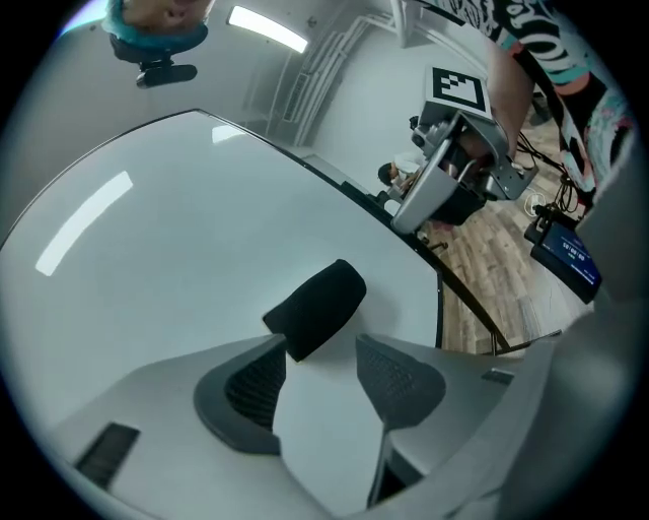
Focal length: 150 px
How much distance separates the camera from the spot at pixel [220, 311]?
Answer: 12.5 centimetres
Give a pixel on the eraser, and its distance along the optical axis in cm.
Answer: [316, 309], 13.2 centimetres
